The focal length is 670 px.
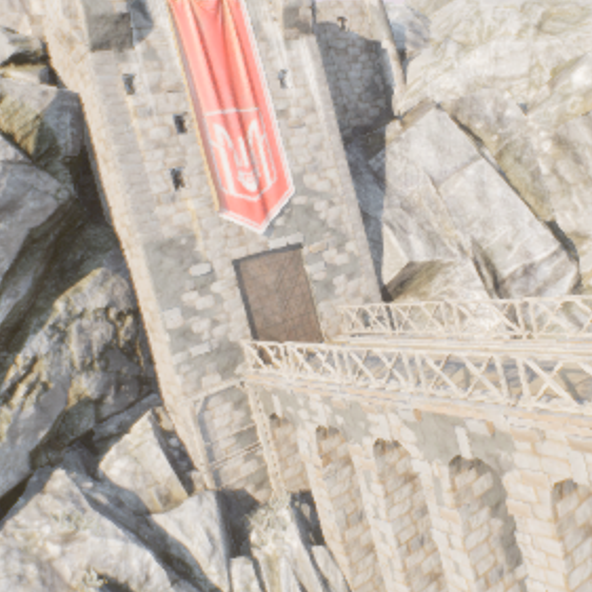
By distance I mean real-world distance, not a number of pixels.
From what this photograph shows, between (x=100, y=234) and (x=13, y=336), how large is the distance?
465 cm

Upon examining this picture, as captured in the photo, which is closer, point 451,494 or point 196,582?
point 451,494

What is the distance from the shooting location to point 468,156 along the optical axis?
2959 centimetres

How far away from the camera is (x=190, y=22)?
2339 centimetres

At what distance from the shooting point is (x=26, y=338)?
21.4 metres

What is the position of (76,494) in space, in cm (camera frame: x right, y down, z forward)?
(-642, 577, 2120)

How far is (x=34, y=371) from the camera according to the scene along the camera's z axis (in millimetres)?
21299

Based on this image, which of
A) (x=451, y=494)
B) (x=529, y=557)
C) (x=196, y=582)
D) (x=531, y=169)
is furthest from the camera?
(x=531, y=169)

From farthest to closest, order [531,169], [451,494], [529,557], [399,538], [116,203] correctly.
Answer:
[531,169] → [116,203] → [399,538] → [451,494] → [529,557]

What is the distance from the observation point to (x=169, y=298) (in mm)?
23097

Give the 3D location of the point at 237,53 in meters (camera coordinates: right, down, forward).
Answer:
(-2.14, -9.01, 24.45)

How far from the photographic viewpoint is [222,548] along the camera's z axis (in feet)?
72.7

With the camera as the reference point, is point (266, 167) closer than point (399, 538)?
No

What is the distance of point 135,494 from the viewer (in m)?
22.6

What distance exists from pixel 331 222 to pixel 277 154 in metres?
3.46

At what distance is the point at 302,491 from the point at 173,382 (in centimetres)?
610

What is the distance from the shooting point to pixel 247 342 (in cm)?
2326

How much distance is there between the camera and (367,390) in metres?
17.8

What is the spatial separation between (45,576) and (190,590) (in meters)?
4.03

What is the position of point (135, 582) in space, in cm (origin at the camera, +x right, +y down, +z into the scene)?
(-445, 801, 2031)

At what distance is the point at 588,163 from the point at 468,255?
6.77 m

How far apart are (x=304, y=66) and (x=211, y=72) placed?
166 inches

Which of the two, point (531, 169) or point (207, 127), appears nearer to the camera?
point (207, 127)
